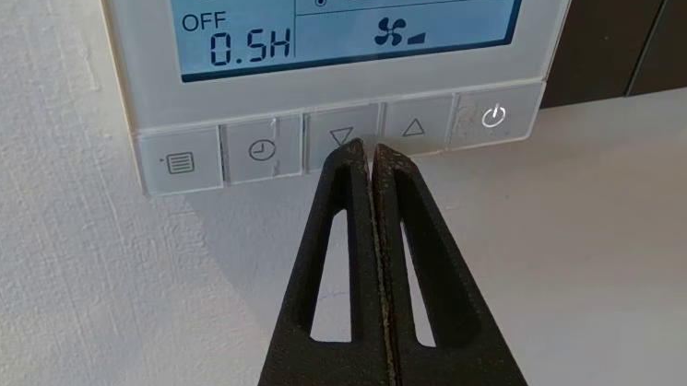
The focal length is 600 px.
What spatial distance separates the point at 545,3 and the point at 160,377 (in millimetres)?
149

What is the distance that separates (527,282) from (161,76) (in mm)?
151

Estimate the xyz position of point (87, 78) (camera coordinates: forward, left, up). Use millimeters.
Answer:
(118, 52, 23)

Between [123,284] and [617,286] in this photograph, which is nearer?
[123,284]

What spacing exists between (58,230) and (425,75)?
0.300 ft

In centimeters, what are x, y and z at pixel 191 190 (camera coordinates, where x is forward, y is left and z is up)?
(12.1, 3.1, 0.1)

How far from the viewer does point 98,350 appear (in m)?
0.167

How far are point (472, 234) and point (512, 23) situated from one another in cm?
8.0

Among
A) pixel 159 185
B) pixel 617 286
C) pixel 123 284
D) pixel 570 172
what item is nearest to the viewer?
pixel 159 185

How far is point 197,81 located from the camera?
10.7cm

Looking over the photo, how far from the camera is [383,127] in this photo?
12.6 cm

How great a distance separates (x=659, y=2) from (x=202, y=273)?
130 millimetres

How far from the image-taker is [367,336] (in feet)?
0.276

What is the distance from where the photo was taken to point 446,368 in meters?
0.080

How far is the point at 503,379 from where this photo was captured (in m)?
0.079

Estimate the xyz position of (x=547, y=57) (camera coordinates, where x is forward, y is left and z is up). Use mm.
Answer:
(128, -43, 29)

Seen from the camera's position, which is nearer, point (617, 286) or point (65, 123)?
point (65, 123)

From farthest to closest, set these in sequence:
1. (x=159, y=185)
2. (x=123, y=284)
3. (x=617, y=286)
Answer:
(x=617, y=286), (x=123, y=284), (x=159, y=185)

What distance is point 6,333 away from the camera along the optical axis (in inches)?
6.02

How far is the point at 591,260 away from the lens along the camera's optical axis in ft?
0.704

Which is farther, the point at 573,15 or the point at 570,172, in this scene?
the point at 570,172

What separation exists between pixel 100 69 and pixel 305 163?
0.149 ft

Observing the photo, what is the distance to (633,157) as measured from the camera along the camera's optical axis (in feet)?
0.612
